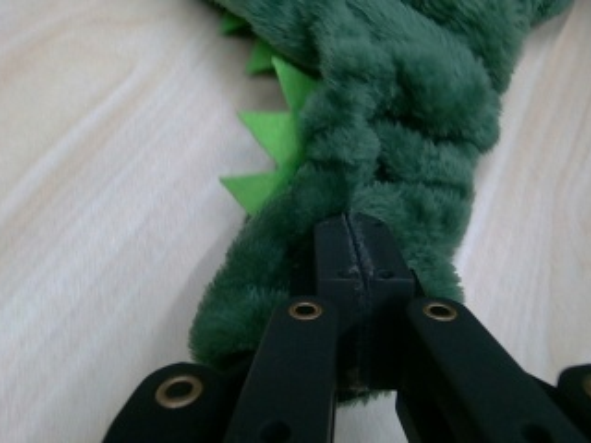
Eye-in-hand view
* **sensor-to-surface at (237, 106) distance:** 132mm
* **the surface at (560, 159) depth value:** 144mm
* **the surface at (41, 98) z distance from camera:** 124mm
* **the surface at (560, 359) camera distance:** 116mm
